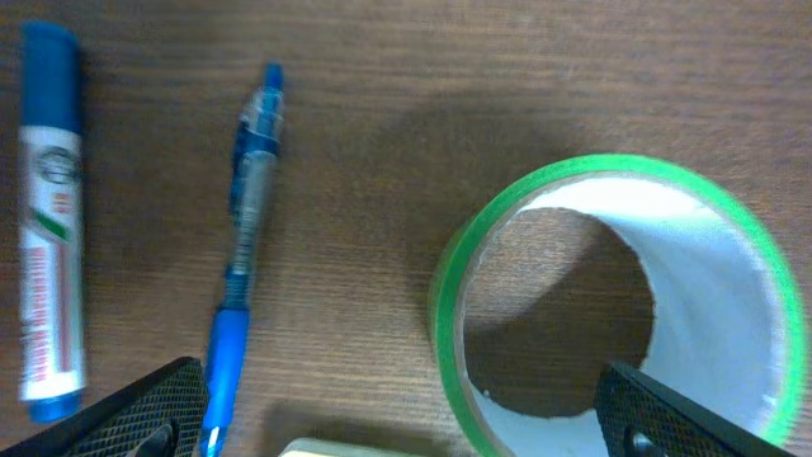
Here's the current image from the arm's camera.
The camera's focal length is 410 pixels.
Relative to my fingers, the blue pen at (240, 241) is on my left.
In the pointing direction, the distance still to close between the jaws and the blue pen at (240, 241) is 5.7 cm.
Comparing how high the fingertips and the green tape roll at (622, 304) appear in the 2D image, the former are lower.
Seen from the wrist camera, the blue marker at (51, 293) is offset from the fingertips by 12.0 cm left.
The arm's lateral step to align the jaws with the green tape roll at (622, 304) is 8.0 cm right.
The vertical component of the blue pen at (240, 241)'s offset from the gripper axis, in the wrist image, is 0.7 cm up.
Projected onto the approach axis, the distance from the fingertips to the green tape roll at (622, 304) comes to 5.3 cm.
